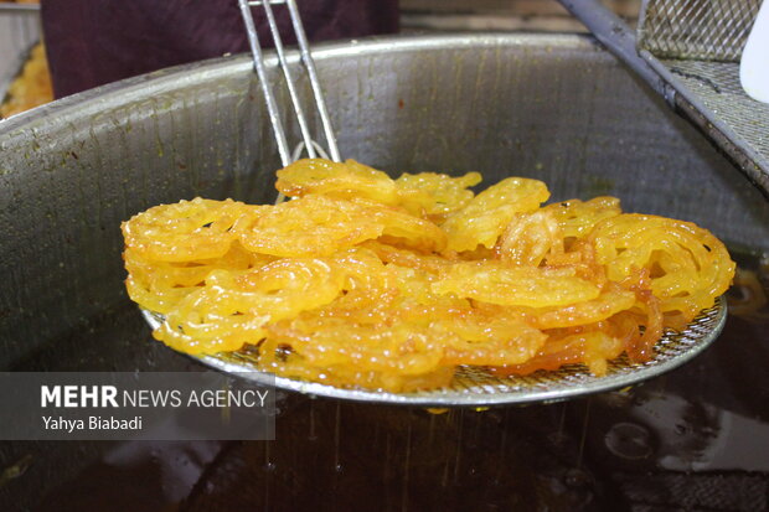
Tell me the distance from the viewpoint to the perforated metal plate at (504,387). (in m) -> Roughly 0.609m
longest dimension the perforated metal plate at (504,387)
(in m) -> Roughly 0.290m
